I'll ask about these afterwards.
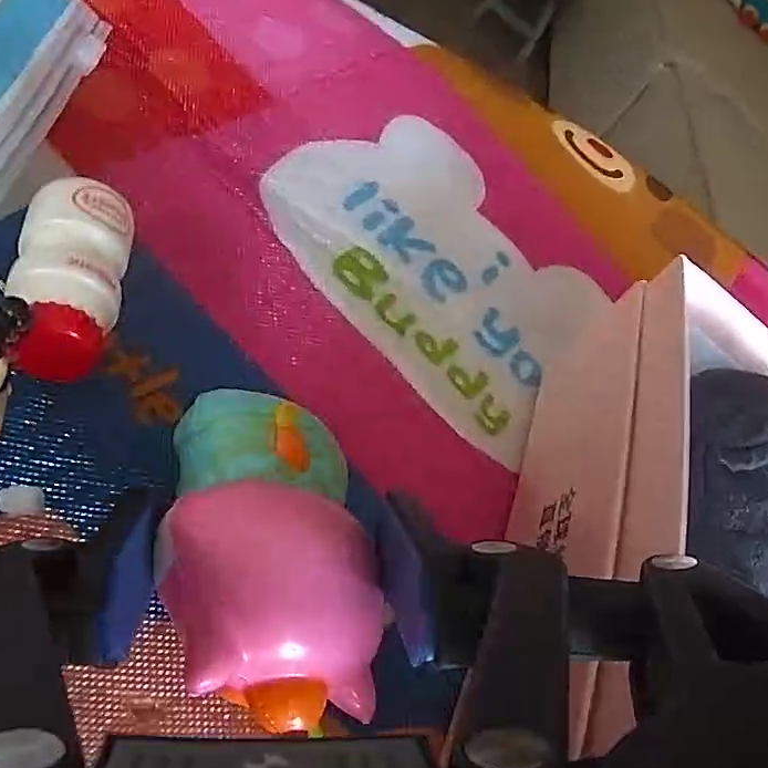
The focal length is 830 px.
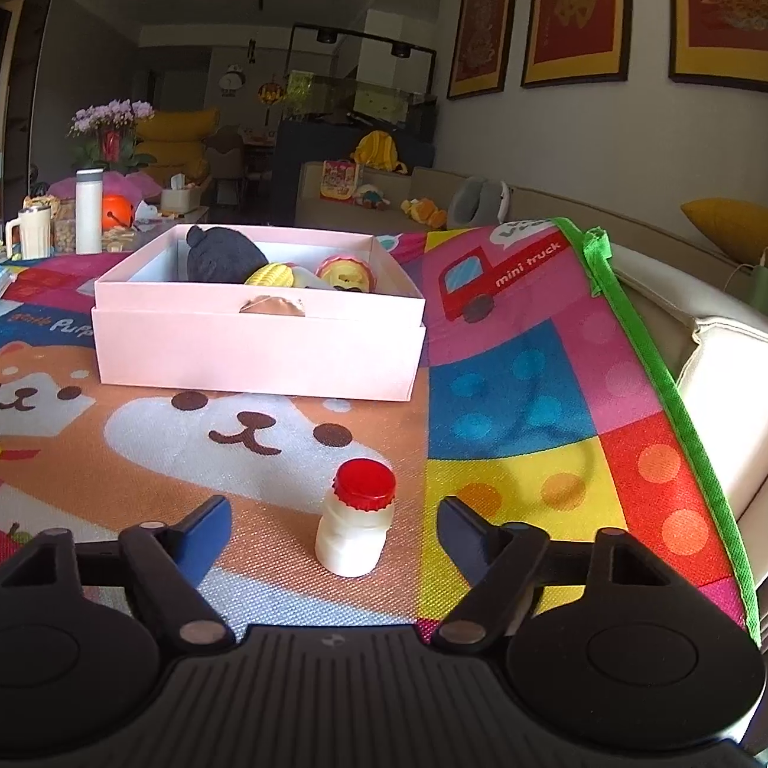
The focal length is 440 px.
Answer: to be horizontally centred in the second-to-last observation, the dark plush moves left.
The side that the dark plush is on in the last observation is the left.
